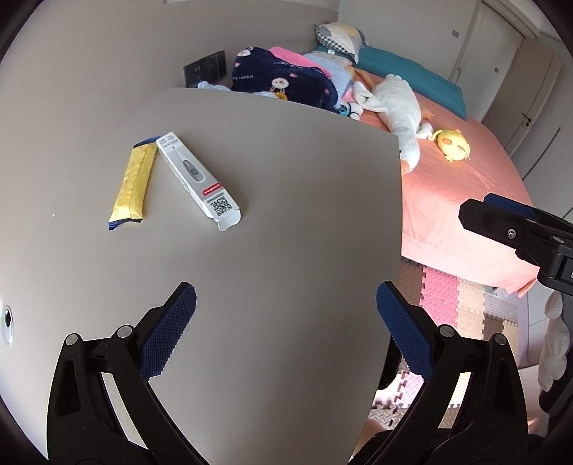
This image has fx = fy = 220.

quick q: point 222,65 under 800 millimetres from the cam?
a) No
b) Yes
b)
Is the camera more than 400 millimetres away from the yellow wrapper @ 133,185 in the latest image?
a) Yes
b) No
b)
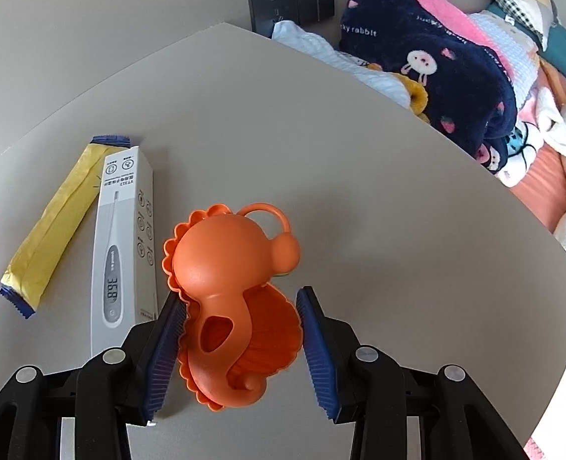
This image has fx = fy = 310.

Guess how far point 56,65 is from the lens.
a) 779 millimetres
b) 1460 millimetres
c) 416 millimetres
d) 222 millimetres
d)
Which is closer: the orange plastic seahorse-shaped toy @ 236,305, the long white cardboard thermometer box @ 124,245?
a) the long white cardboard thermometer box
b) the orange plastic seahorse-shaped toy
b)
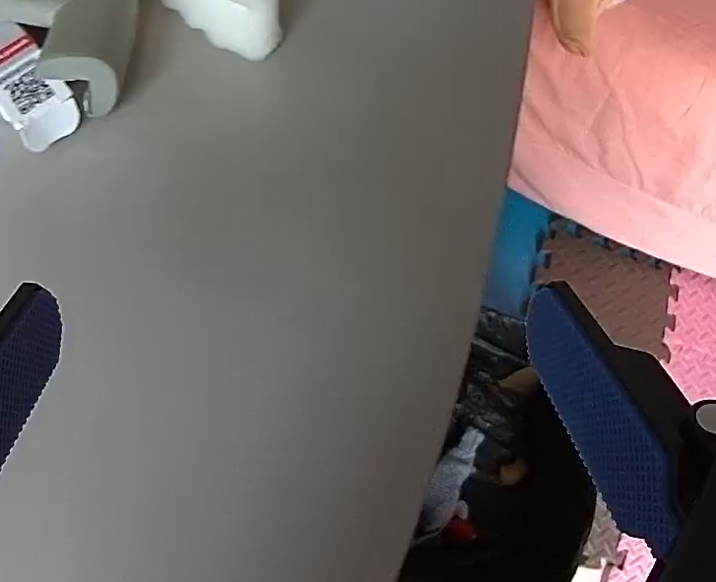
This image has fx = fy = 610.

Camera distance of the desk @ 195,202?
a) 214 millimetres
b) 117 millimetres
a)
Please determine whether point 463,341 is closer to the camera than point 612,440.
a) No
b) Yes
a)
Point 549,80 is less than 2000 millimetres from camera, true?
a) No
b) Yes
b)
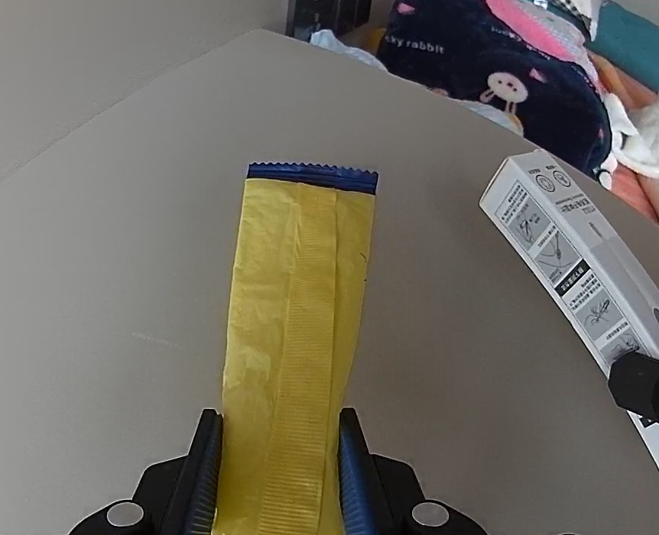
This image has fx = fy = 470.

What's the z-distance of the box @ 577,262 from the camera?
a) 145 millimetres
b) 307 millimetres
a)
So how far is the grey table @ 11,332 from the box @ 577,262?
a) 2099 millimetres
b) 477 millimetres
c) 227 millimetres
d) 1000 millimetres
c)
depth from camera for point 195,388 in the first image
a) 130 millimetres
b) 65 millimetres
a)
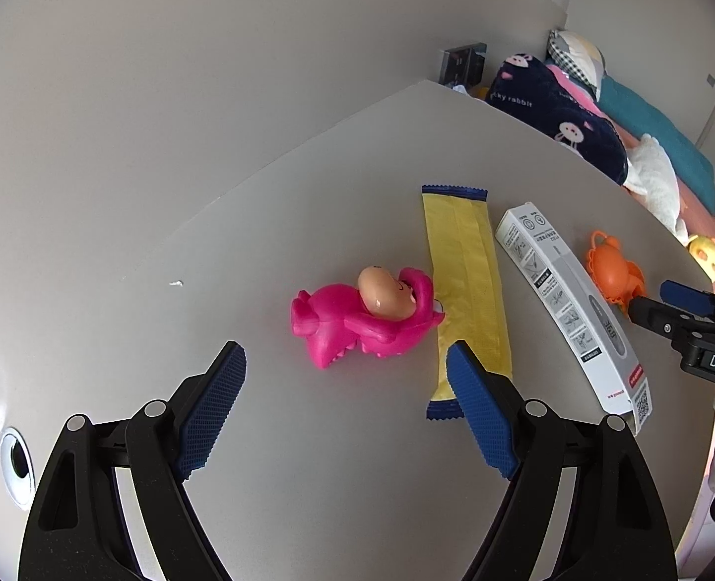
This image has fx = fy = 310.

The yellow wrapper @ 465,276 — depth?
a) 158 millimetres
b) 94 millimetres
a)
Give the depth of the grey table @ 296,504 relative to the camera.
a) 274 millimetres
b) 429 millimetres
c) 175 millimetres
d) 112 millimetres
d)
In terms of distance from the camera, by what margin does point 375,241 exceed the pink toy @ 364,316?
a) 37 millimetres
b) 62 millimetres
b)
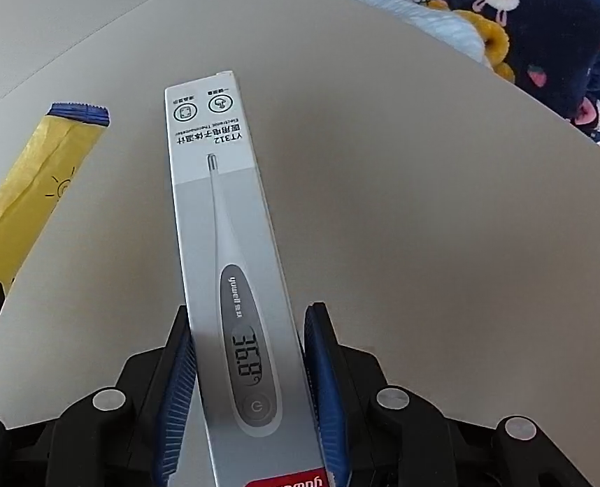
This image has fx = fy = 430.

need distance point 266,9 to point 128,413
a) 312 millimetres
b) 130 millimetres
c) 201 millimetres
a)
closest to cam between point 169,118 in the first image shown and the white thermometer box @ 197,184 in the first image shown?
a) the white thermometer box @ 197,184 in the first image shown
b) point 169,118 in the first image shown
a)
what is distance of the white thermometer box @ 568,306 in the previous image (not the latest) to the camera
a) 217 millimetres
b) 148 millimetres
b)
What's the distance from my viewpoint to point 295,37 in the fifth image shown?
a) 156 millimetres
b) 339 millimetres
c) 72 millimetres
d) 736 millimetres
a)
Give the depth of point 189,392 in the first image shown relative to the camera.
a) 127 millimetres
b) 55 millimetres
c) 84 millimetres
a)
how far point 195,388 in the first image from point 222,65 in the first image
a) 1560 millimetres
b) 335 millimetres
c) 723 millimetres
c)
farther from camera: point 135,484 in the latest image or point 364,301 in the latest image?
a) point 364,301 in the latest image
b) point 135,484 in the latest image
a)
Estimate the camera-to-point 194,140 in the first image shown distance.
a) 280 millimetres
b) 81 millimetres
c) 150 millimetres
a)
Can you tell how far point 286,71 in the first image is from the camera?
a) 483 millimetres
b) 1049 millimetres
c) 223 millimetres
a)
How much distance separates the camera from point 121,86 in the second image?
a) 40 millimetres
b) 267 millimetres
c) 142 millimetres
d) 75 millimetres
b)
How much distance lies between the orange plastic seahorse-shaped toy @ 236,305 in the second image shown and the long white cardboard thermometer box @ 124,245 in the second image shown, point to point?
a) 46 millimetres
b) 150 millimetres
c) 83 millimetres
c)
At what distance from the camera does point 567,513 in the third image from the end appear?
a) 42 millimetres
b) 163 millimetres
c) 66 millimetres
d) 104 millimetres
b)
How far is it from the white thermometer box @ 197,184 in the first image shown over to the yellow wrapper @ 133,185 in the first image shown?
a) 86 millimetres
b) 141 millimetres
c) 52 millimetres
a)
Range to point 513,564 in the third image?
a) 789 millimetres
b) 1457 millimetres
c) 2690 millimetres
a)
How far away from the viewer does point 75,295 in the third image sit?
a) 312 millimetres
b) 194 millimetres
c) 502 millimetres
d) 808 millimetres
b)
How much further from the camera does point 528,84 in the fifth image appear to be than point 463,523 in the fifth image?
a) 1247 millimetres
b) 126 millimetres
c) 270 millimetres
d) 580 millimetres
c)
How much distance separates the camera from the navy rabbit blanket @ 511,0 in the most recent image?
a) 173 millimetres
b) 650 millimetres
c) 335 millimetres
c)
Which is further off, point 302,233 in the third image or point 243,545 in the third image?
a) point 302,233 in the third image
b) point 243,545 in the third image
a)
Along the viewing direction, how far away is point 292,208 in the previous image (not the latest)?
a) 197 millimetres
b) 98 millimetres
a)
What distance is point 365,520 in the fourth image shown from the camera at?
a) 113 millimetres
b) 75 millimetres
b)
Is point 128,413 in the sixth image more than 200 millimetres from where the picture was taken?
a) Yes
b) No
b)
